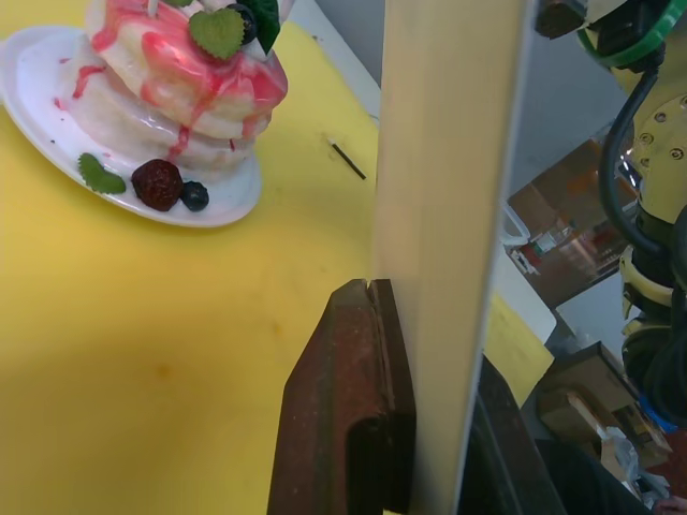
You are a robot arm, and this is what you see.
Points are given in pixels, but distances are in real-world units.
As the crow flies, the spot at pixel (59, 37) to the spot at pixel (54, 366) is 157mm.
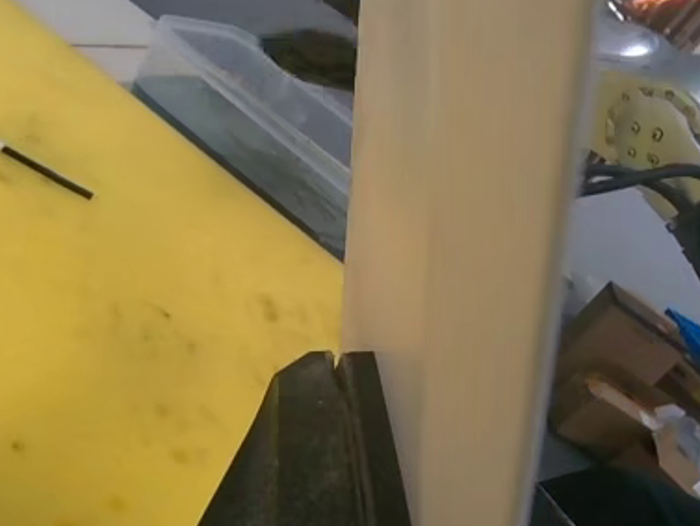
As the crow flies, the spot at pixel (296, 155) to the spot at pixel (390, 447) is 383mm.
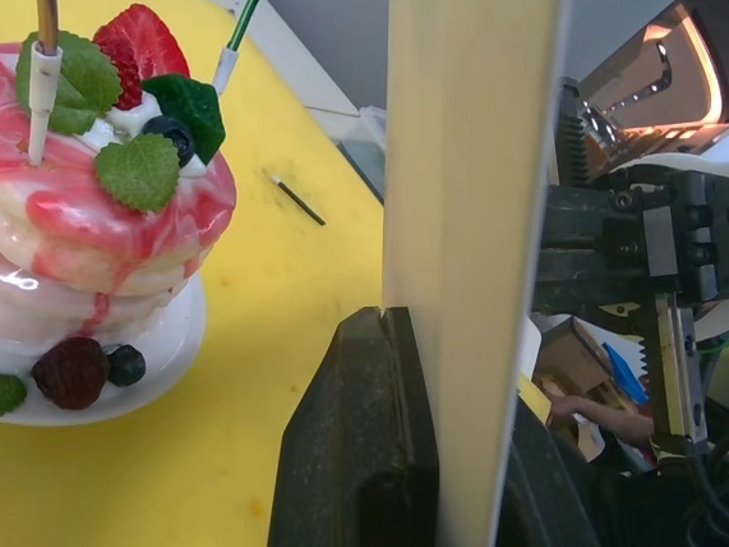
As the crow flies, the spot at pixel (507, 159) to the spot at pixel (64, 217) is 113mm.
